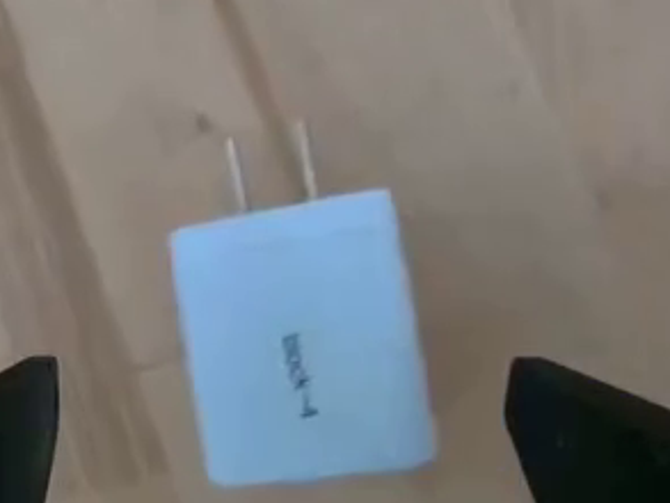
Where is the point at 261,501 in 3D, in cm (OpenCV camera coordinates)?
(-1.5, 5.0, 14.6)

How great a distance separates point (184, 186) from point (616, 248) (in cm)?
8.1

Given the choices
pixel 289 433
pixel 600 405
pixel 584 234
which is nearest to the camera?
pixel 600 405

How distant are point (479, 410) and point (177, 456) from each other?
0.060m

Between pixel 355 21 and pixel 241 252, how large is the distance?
0.056m

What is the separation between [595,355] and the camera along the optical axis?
0.141m

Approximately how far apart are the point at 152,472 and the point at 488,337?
72 mm

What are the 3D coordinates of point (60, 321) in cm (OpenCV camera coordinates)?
(-5.9, 1.5, 15.0)

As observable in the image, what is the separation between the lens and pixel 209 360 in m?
0.117

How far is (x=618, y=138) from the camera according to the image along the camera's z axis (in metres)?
0.141

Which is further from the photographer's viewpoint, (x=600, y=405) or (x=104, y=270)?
(x=104, y=270)

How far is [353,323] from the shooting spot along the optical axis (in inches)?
4.55

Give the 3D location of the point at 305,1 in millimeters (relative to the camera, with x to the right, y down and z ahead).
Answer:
(-6, -49, 147)

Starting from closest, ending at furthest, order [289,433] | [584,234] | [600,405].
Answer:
1. [600,405]
2. [289,433]
3. [584,234]

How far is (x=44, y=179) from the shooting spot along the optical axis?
0.151 m

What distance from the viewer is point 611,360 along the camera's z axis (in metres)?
0.141

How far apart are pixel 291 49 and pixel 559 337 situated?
0.242ft

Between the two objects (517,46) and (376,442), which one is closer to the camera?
(376,442)

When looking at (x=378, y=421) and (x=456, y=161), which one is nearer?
(x=378, y=421)

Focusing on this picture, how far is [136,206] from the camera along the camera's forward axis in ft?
0.489

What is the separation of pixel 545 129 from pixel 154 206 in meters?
0.076

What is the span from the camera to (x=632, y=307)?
5.53 inches

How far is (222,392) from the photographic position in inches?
4.58
